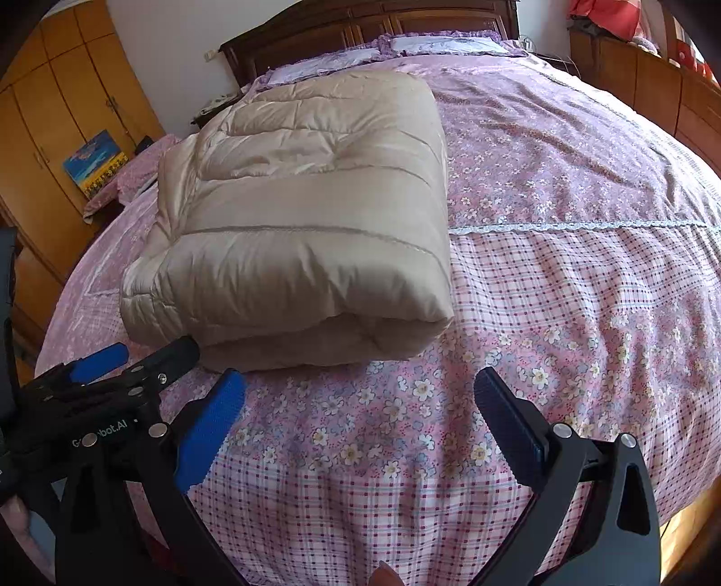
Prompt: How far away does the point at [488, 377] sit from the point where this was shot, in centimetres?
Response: The point at [488, 377] has a depth from the camera of 9.2 centimetres.

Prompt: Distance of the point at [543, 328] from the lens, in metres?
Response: The estimated depth of the point at [543, 328] from the camera is 0.126 metres.

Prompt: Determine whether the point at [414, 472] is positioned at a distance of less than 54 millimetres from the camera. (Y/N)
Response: N.

